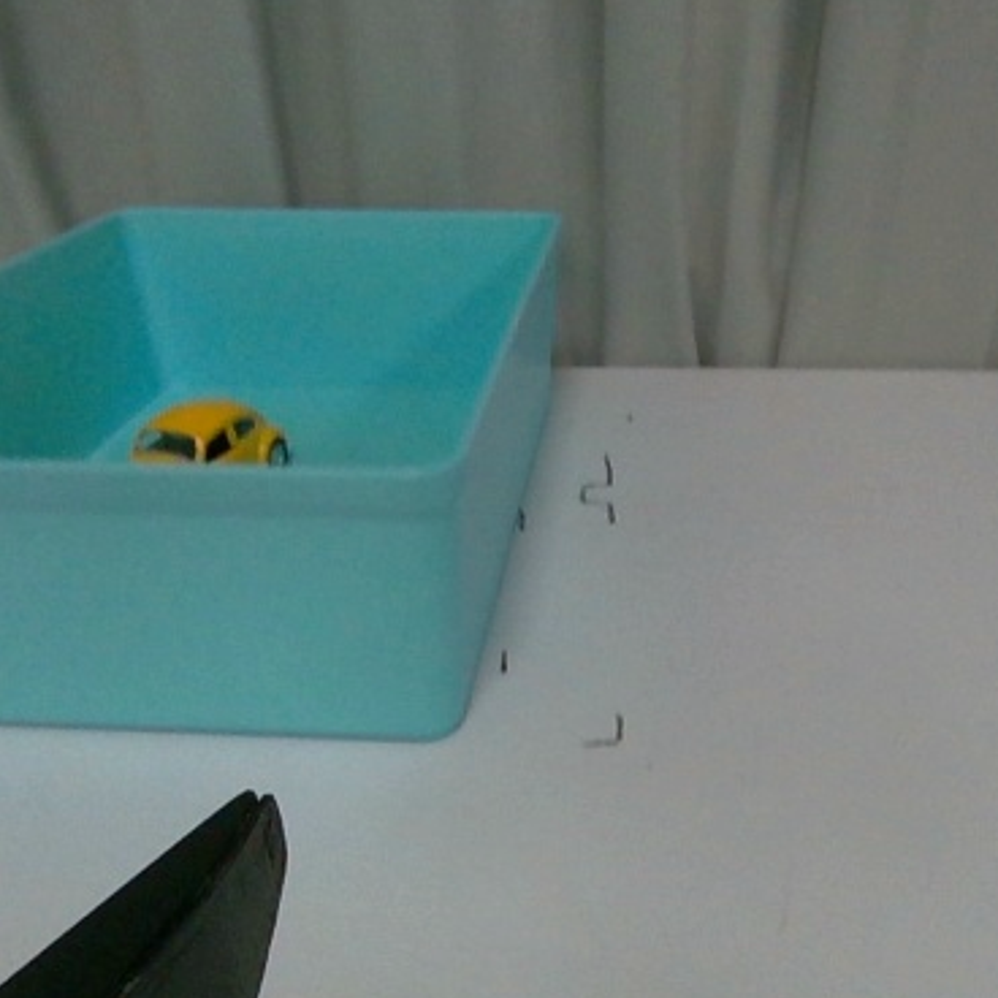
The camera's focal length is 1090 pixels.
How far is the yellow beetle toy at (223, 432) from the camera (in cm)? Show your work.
Physical size ≈ 6.7 cm
Opposite edges: (139, 432), (283, 432)
Size in pixels = 283 − 139 = 144 px
Depth = focal length × physical size / size in pixels = 1090 × 6.7 / 144 = 50.7 cm
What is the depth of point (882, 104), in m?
0.549
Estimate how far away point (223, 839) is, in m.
0.091
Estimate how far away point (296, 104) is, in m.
0.569
